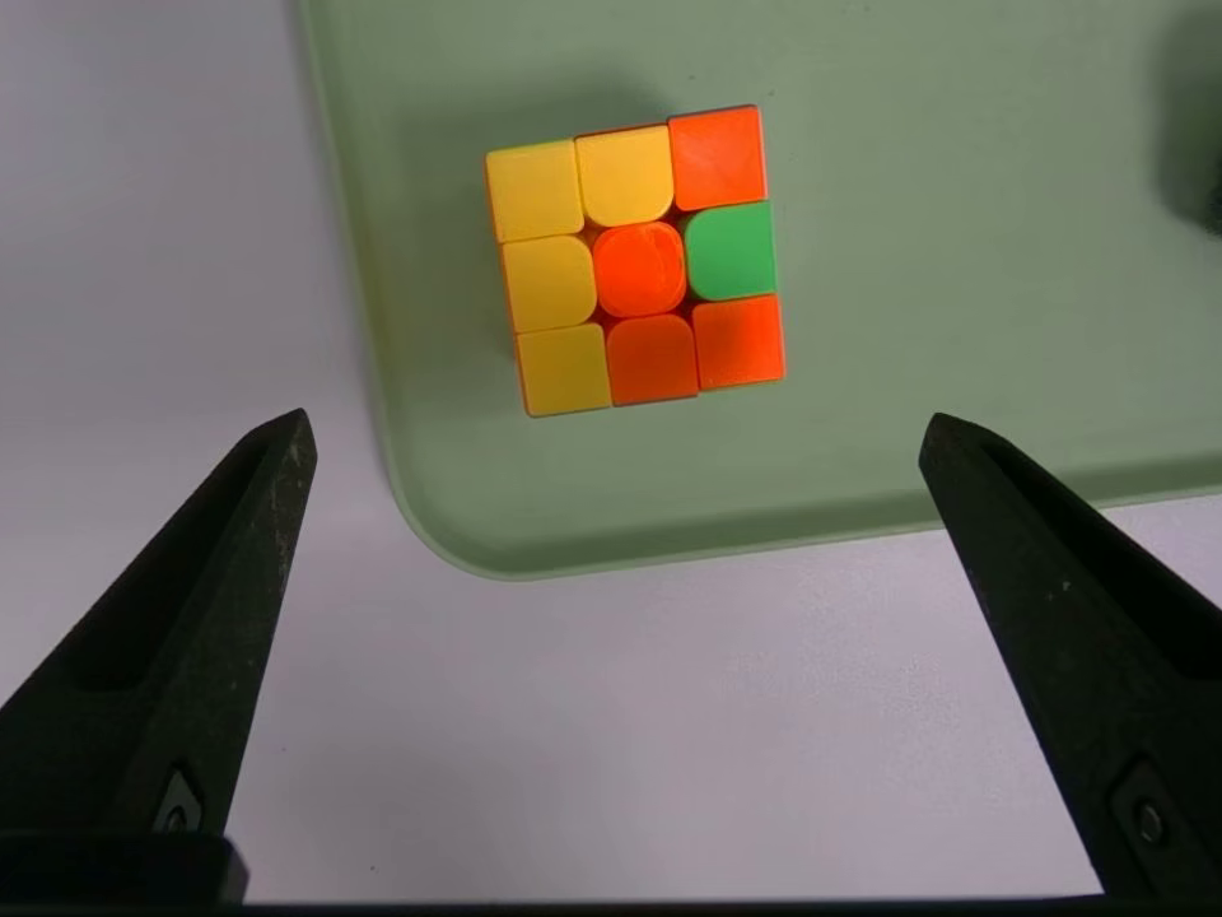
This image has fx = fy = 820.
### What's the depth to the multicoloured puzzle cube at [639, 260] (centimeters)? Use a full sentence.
The multicoloured puzzle cube at [639, 260] appears at a camera distance of 16.8 centimeters.

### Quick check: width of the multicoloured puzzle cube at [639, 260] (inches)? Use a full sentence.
To fit around the multicoloured puzzle cube at [639, 260], the fingers should spread 2.2 inches.

